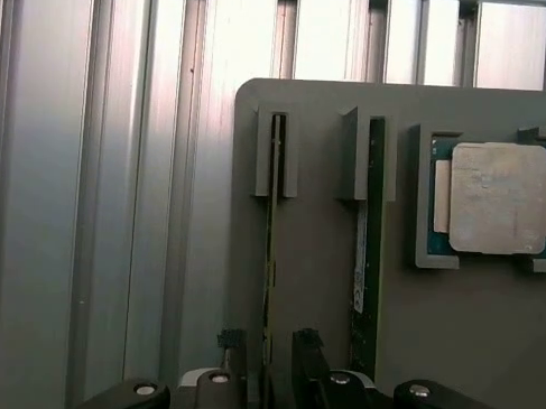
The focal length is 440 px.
distance the processor seen at (492, 197) and the ram seen at (270, 221)
Answer in millimetres. Roughly is fine.
=> 87 millimetres.
The ram seen at (270, 221) and point (317, 381): which one is nearer to the camera?
=> Point (317, 381).
In the actual world, point (35, 314) is how far from point (317, 381)? Answer in millimetres. Roughly is fine.
=> 137 millimetres.
Calculate the distance from point (534, 300) to point (119, 173). Answer in millimetres. Roughly is fine.
=> 183 millimetres.
Judging from the image, how far is point (34, 45) from point (111, 213)? Answer in millimetres. Roughly is fine.
=> 81 millimetres.
